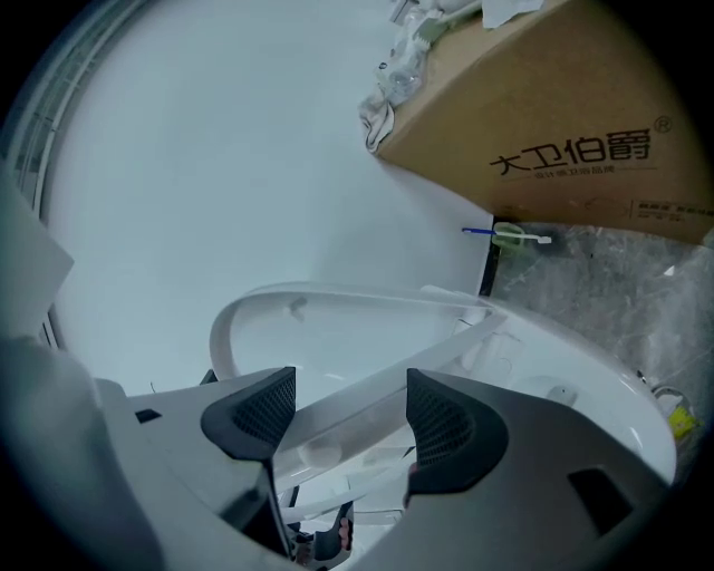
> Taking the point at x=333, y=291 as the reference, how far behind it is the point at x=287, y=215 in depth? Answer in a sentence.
The point at x=287, y=215 is more remote from the camera than the point at x=333, y=291 by 15.7 centimeters.
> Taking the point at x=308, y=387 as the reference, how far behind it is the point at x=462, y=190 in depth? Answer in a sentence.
The point at x=462, y=190 is more remote from the camera than the point at x=308, y=387 by 12.1 centimeters.
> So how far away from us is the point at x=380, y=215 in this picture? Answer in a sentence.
The range from the camera to the point at x=380, y=215 is 44.3 centimeters.
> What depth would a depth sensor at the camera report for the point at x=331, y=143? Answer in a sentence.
In this image, the depth of the point at x=331, y=143 is roughly 36.2 centimeters.
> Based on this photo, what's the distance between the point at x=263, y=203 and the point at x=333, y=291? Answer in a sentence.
distance from the point at x=263, y=203 to the point at x=333, y=291 is roughly 31.9 centimeters
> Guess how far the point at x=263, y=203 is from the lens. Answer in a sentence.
The point at x=263, y=203 sits 36.3 centimeters from the camera.
